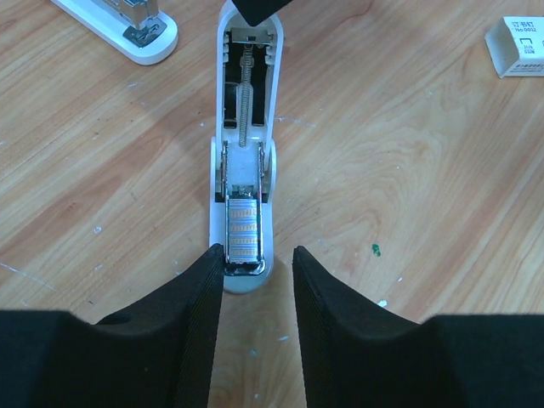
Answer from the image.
hmm, the small white box near column 540, row 46... left of my hand or right?
right
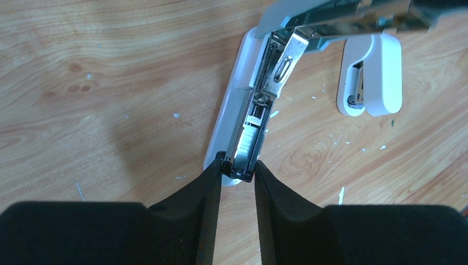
hmm, the stapler near column 303, row 24... left of my hand or right?
right
